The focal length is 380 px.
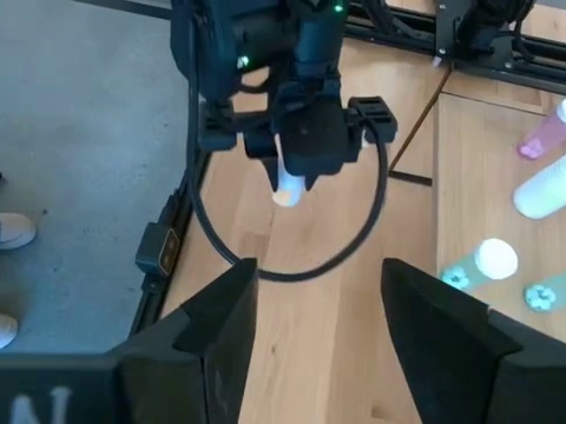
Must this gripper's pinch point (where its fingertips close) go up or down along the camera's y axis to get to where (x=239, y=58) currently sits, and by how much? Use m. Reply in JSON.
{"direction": "up", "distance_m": 0.113}

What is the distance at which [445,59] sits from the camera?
60.3 centimetres

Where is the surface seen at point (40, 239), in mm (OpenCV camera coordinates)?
(-776, 89, 1217)

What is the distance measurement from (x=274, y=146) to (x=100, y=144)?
4.057 ft

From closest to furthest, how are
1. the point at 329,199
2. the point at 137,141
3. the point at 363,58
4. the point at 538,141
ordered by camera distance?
the point at 538,141, the point at 329,199, the point at 363,58, the point at 137,141

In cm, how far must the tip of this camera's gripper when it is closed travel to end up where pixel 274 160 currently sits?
25.9

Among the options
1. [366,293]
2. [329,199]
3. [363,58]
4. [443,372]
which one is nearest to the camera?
[443,372]

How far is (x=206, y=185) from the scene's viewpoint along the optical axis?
490mm

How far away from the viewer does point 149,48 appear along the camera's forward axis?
158.4 cm

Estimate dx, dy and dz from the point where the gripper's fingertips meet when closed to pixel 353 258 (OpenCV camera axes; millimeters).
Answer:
(75, 38, 355)

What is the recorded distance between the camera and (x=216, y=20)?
21.7cm

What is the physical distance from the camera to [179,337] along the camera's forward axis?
62mm

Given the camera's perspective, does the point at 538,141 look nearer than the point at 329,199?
Yes

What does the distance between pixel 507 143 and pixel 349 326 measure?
0.822ft

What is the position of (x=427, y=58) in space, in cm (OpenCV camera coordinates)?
(23.5, -25.0, 62.2)

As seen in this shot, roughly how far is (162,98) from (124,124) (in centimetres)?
17.9

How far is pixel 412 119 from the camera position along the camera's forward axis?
0.566 meters

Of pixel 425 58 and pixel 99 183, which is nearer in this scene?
pixel 425 58

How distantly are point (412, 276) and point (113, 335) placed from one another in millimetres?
1215

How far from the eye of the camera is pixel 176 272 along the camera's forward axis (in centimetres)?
44.1

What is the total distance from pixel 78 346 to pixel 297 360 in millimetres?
955

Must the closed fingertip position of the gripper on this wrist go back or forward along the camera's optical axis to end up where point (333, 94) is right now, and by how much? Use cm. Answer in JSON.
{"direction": "forward", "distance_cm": 19.6}

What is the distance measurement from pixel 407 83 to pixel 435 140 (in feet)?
0.851

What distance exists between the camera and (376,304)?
1.453 feet

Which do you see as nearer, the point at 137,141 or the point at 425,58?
the point at 425,58

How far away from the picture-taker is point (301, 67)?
279mm

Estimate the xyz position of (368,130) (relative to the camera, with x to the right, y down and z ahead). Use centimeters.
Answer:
(7.6, -7.3, 34.0)
